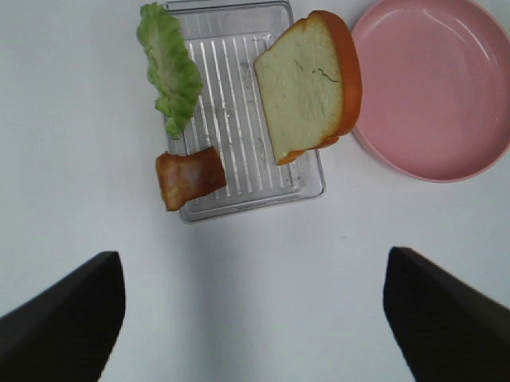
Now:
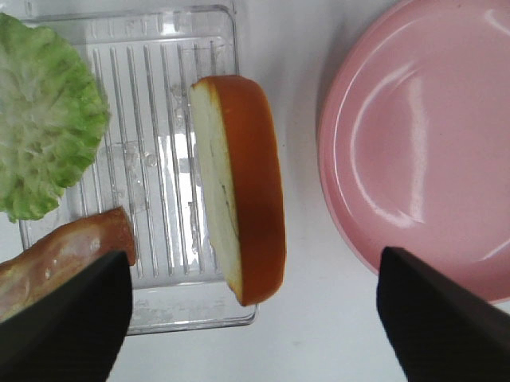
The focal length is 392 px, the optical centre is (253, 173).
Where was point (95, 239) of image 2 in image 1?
[196, 171]
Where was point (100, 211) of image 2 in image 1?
[198, 150]
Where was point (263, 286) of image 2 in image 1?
[352, 114]
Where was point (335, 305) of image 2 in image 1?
[365, 206]
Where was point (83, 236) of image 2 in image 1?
[189, 168]
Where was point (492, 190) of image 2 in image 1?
[449, 118]
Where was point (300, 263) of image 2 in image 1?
[337, 178]
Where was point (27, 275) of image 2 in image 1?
[176, 170]
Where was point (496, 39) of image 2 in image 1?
[432, 26]
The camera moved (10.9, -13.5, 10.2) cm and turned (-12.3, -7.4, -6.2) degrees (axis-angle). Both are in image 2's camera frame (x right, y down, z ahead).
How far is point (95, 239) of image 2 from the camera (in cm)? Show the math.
Same point in image 1: (196, 171)
Lens distortion: small
With the camera's turn undone = (196, 171) rotated by (12.3, 7.4, 6.2) degrees = (251, 82)
Disparity in y = 82 - 239 = -157 px
Pixels from centre = 82 - 173 = -91 px
Depth = (focal length * move down - pixels from centre * move ahead) / disparity = (392 * (-13.5) - (-91) * 10.2) / (-157) = (-5292 - (-928.2)) / (-157) = -4363.8 / (-157) = 27.8 cm
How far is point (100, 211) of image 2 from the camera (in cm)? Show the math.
Same point in image 1: (198, 150)
Lens distortion: small
With the camera's turn undone = (198, 150) rotated by (12.3, 7.4, 6.2) degrees = (256, 61)
Disparity in x = 256 - 100 = 156 px
Pixels from centre = 256 - 253 = 3 px
Depth = (focal length * move right - pixels from centre * move ahead) / disparity = (392 * 10.9 - 3 * 10.2) / 156 = (4272.8 - 30.6) / 156 = 4242.2 / 156 = 27.2 cm
